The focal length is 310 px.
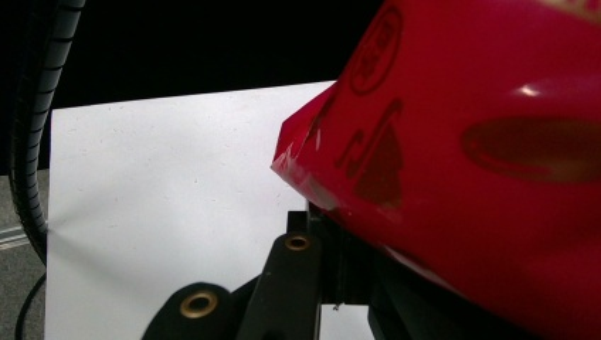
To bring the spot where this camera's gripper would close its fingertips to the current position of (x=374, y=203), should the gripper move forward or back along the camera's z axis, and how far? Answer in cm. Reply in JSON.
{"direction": "back", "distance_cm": 5.5}

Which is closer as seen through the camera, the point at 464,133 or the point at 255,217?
the point at 464,133

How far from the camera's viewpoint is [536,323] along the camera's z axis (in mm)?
46

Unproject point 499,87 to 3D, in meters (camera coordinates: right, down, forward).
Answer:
(0.027, -0.011, 0.041)

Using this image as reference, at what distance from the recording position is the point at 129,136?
1.010 feet

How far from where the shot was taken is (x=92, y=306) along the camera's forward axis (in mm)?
178

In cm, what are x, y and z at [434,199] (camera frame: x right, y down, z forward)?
(2.1, 0.5, 4.9)

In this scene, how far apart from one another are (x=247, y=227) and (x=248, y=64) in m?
0.375

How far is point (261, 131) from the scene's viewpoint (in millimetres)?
343

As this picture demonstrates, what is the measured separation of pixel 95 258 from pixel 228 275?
89mm

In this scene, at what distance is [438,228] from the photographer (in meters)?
0.049

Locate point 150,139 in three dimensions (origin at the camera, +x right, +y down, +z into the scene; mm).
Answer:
(-150, -30, 309)

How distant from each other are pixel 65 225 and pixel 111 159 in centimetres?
7.8

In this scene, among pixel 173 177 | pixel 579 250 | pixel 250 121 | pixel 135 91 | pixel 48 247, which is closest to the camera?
pixel 579 250

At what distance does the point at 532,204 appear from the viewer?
41mm

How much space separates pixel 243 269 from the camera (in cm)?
20.7

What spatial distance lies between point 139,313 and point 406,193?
186mm

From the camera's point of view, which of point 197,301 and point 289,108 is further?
point 289,108

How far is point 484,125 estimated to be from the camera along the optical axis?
43mm

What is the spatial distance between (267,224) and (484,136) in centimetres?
20.9

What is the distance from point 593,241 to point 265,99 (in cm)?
38.7

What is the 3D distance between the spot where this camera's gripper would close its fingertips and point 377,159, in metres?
0.058

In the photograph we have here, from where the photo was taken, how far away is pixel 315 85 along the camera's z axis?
45.7 cm

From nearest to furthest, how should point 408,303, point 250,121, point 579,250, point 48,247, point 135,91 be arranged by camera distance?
point 579,250 < point 408,303 < point 48,247 < point 250,121 < point 135,91

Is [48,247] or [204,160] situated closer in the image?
[48,247]

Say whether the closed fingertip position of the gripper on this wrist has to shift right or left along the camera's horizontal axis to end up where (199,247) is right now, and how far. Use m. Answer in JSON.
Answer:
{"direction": "left", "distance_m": 0.080}

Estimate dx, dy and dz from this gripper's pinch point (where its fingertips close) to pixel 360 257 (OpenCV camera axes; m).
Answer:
(0.007, 0.017, -0.031)
